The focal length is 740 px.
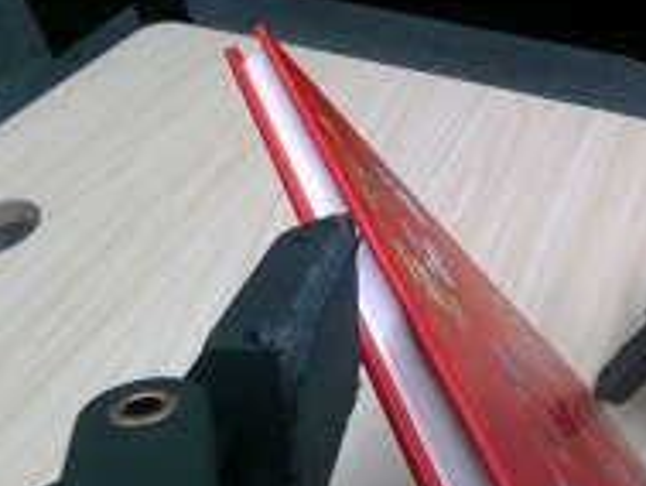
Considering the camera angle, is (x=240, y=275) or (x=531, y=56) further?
(x=531, y=56)

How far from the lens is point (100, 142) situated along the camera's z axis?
54.9cm

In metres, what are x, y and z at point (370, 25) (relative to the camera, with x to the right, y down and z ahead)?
(0.126, -0.561, 1.920)

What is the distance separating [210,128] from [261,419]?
0.485 meters

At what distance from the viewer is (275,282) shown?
8.3 centimetres

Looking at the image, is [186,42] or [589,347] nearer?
[589,347]

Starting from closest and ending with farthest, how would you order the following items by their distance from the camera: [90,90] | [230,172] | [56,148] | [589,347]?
[589,347], [230,172], [56,148], [90,90]

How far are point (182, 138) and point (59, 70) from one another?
1.577 m

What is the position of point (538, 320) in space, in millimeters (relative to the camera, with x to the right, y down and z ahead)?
(111, 40, 373)

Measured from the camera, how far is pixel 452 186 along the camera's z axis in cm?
46.1

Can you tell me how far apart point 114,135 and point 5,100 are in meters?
1.497

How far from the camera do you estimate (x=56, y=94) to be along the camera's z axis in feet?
1.976

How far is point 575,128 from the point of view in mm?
484

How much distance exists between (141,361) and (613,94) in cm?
143.4

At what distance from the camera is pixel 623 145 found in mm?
462

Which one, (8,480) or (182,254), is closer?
(8,480)

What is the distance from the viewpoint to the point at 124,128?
0.557 meters

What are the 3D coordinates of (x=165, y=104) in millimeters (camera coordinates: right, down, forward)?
(-111, -101, 572)

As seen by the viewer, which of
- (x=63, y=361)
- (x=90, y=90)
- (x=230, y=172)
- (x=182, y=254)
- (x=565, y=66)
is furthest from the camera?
(x=565, y=66)

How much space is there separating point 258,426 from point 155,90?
54.3 centimetres

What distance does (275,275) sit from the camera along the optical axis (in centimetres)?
8.4

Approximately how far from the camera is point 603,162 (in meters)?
0.455

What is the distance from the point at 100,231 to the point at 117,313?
0.071 meters
